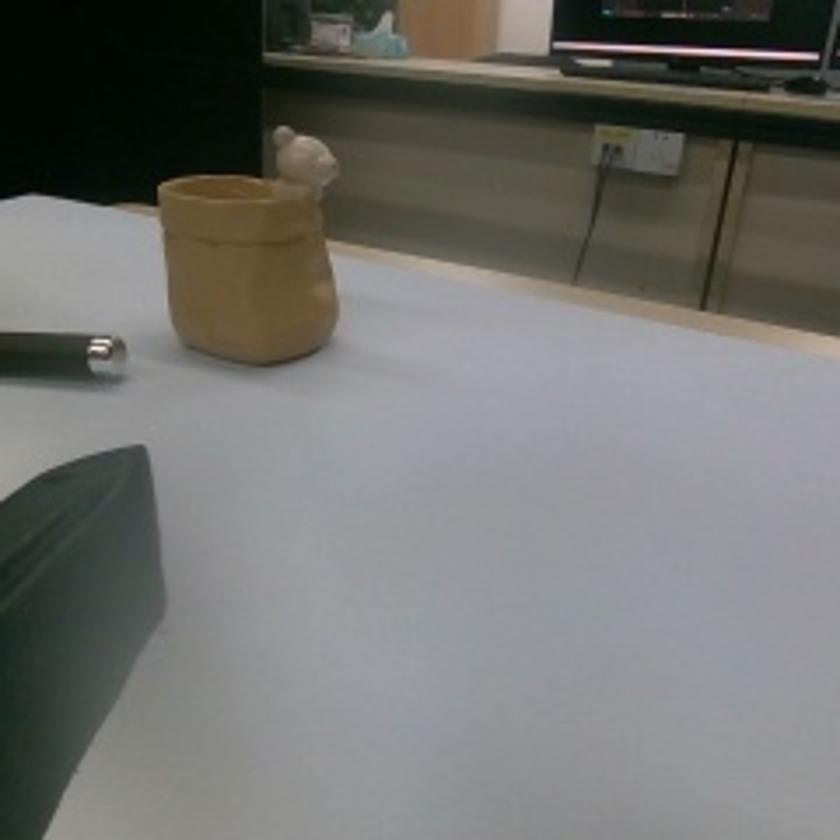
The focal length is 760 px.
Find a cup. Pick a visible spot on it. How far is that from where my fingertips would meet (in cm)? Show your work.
Where the fingertips would meet: at (520, 477), depth ~ 11.2 cm
Cup: at (253, 295), depth ~ 35.1 cm
Forward = object depth - fingertip depth = 35.1 - 11.2 = 23.9 cm
Right of the fingertips ~ -10.4 cm
Down from the fingertips ~ -6.7 cm
Distance = sqrt(forward**2 + right**2 + down**2) = sqrt(23.9**2 + (-10.4)**2 + (-6.7)**2) = 26.9 cm
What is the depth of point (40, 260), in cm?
49.7
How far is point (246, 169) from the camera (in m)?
1.458
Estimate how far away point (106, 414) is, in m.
0.315
